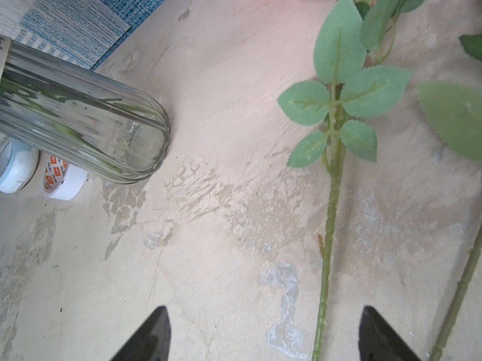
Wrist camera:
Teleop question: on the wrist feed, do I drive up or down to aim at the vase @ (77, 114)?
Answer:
up
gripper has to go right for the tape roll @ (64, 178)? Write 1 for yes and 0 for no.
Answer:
0
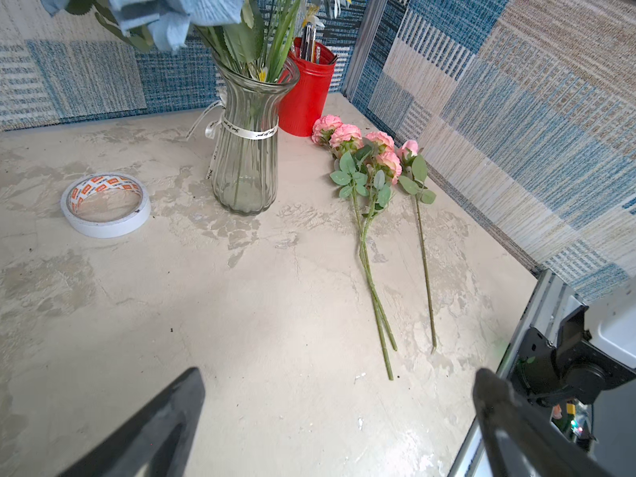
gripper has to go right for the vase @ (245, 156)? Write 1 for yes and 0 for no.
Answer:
0
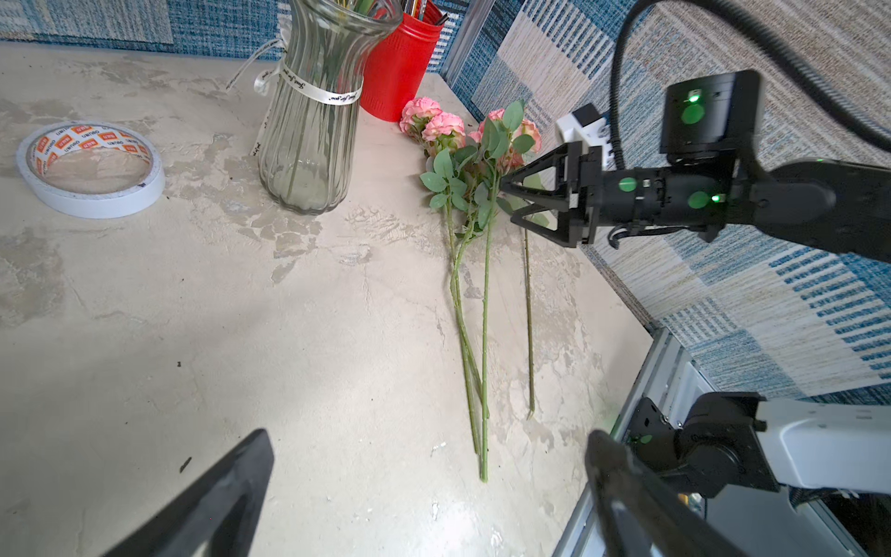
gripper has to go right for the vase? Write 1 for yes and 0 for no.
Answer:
0
